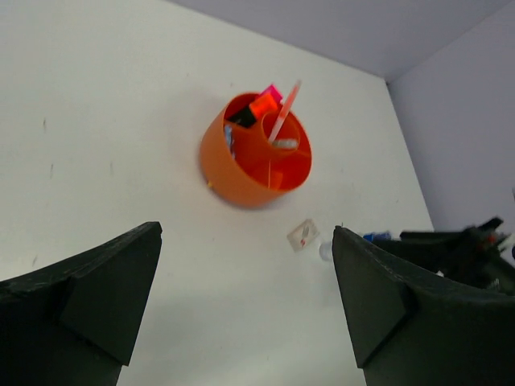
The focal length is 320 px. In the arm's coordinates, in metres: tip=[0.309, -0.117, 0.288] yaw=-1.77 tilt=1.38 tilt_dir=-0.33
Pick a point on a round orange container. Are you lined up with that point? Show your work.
Round orange container: pixel (263, 172)
Going straight down, the gripper lands at: (119, 298)
Error right in the picture ≈ 0.134 m
Error up in the picture ≈ 0.164 m
Picture right, in the arm's axes = (cos(yaw), sin(yaw)) = (cos(-1.77), sin(-1.77)) = (-0.198, -0.980)
Picture up, in the arm's axes = (-sin(yaw), cos(yaw)) = (0.980, -0.198)
Move = error right × picture right + error up × picture up = 0.134 × (-0.198, -0.980) + 0.164 × (0.980, -0.198) = (0.134, -0.164) m
New position = tip + move = (0.309, -0.117) + (0.134, -0.164) = (0.443, -0.281) m
Length of the move = √(0.134² + (-0.164)²) = 0.212 m
Lined up (within 0.02 m)? 0.212 ≥ 0.02, so no
